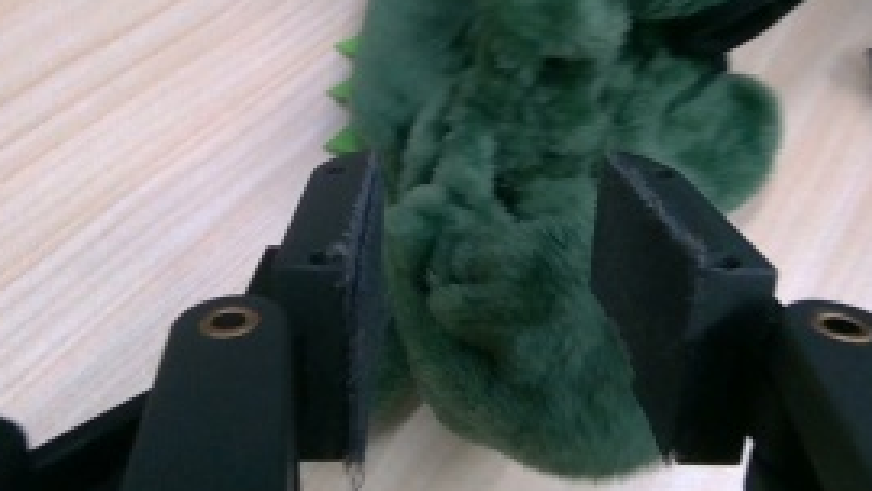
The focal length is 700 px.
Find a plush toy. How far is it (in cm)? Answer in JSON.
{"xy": [570, 20], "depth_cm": 18.7}
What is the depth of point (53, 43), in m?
0.239
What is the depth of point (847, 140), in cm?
26.2
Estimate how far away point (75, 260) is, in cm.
20.3
